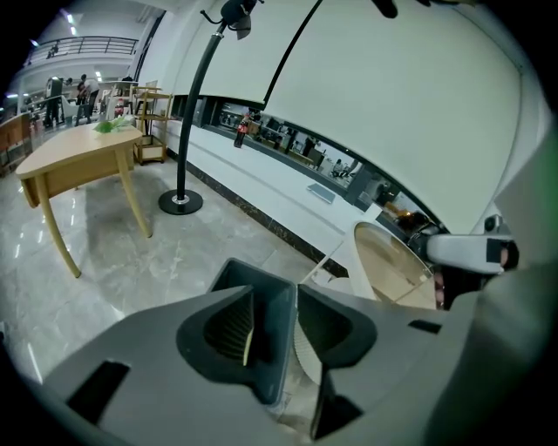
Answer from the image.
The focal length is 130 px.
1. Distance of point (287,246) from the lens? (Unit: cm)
86.5 centimetres
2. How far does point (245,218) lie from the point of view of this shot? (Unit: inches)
36.3 inches
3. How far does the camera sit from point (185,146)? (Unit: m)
0.567 metres
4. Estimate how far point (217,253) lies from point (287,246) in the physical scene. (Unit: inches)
17.3 inches
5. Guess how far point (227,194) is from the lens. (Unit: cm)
98.0 centimetres
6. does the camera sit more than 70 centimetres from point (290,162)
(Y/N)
Y
